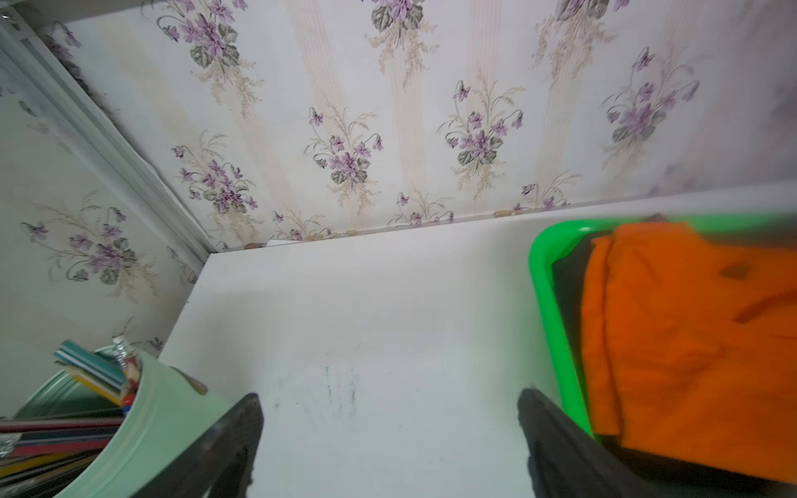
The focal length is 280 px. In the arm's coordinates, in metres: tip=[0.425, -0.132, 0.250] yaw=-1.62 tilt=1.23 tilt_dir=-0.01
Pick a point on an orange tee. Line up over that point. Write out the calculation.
Orange tee: at (690, 306)
Going straight down, the gripper lands at: (422, 483)
Gap right in the picture ~ 0.274 m
Gap up in the picture ~ 0.118 m
Picture right, in the arm's axes = (cos(yaw), sin(yaw)) = (cos(-1.62), sin(-1.62)) = (-0.049, -0.999)
Picture up, in the arm's axes = (-sin(yaw), cos(yaw)) = (0.999, -0.049)
Move = gap right * picture right + gap up * picture up = 0.274 * (-0.049, -0.999) + 0.118 * (0.999, -0.049) = (0.104, -0.280) m
New position = tip + move = (0.425, -0.132) + (0.104, -0.280) = (0.529, -0.412) m
Distance to move = sqrt(0.104**2 + (-0.280)**2) = 0.299 m
Lined up to begin with (within 0.02 m)? 0.299 >= 0.02, so no
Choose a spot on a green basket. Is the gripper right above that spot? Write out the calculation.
Green basket: at (554, 242)
Going straight down, the gripper lands at: (422, 483)
Gap right in the picture ~ 0.168 m
Gap up in the picture ~ 0.191 m
Picture right, in the arm's axes = (cos(yaw), sin(yaw)) = (cos(-1.62), sin(-1.62)) = (-0.049, -0.999)
Picture up, in the arm's axes = (-sin(yaw), cos(yaw)) = (0.999, -0.049)
Move = gap right * picture right + gap up * picture up = 0.168 * (-0.049, -0.999) + 0.191 * (0.999, -0.049) = (0.183, -0.177) m
New position = tip + move = (0.425, -0.132) + (0.183, -0.177) = (0.608, -0.309) m
Distance to move = sqrt(0.183**2 + (-0.177)**2) = 0.255 m
Lined up (within 0.02 m)? 0.255 >= 0.02, so no
